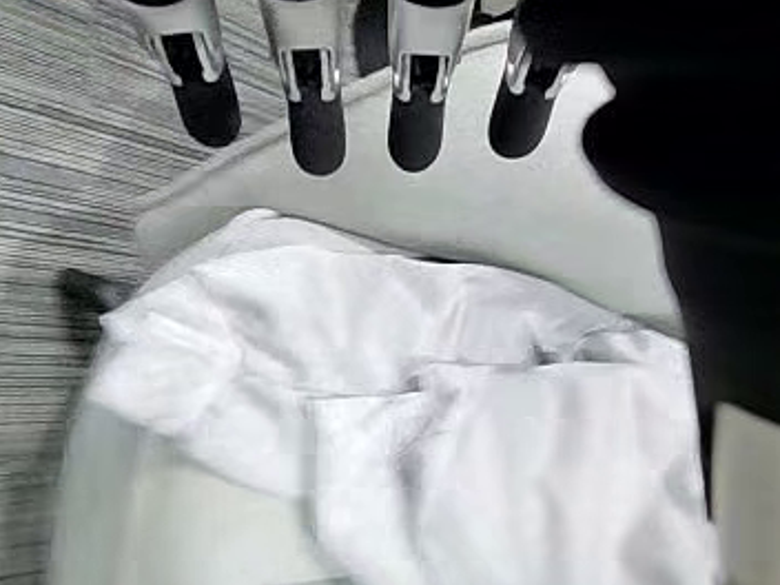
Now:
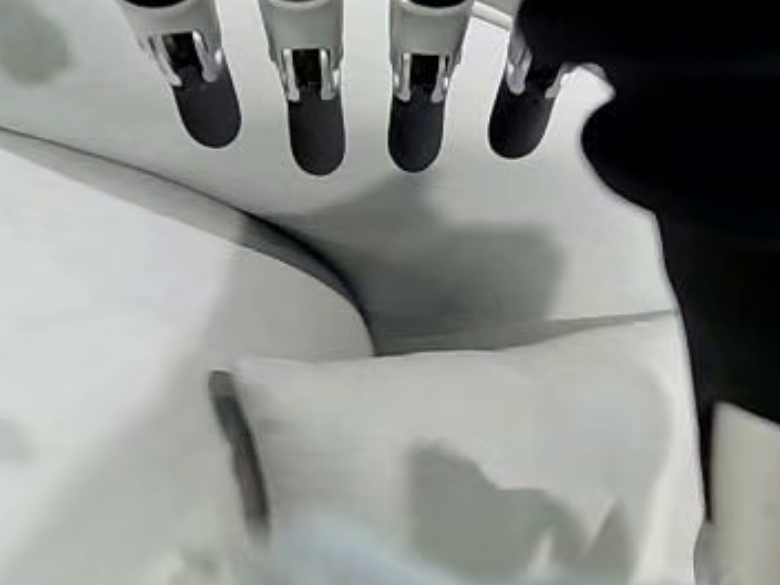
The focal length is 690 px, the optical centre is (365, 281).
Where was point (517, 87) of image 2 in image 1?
on the gripper
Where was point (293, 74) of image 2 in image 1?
on the gripper
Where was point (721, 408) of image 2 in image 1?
on the gripper
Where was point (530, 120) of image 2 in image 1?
on the gripper
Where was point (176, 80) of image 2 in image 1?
on the gripper
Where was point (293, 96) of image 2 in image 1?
on the gripper
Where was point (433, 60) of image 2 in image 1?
on the gripper
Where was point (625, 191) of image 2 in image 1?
on the gripper
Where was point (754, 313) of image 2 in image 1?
on the gripper
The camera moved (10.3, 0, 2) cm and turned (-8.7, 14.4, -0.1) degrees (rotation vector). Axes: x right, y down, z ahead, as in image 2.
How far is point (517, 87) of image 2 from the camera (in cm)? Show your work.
Match in image 1: it moves with the camera, so can't triangulate
Depth ≈ 16.6 cm
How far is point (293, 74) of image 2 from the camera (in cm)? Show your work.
Match in image 1: it moves with the camera, so can't triangulate
Depth ≈ 17.2 cm
